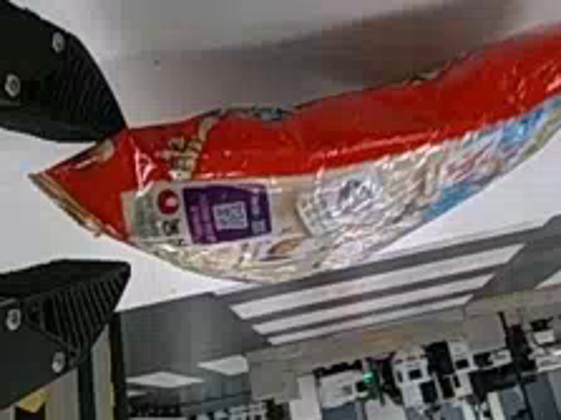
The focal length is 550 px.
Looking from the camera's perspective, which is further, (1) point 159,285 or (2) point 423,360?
(2) point 423,360

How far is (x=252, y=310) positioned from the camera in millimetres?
4369

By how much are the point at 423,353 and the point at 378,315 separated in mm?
3496

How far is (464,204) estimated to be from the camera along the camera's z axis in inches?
19.65

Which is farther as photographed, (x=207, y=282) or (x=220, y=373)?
(x=220, y=373)

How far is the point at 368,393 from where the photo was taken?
9.072 metres

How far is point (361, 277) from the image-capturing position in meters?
4.011

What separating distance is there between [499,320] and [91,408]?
530.6 centimetres

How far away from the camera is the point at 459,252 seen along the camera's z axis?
384.4cm

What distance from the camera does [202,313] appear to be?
161.64 inches

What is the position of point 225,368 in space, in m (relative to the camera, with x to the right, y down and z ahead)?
(-0.744, 2.157, 7.513)

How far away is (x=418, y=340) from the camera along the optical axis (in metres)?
7.474

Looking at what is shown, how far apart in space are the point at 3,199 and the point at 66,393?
7.726ft

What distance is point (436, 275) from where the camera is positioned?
4.453 m

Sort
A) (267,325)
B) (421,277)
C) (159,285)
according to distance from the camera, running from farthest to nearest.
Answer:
1. (267,325)
2. (421,277)
3. (159,285)

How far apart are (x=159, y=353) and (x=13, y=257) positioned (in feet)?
17.317

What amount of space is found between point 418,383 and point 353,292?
17.223ft

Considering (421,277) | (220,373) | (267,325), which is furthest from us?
(220,373)

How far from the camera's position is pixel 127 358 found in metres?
5.376

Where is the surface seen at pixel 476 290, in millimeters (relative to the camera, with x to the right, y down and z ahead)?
(2006, 821, 5517)

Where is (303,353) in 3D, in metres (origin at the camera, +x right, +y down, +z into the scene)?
(0.281, 1.735, 6.648)

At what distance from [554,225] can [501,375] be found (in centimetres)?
635.6
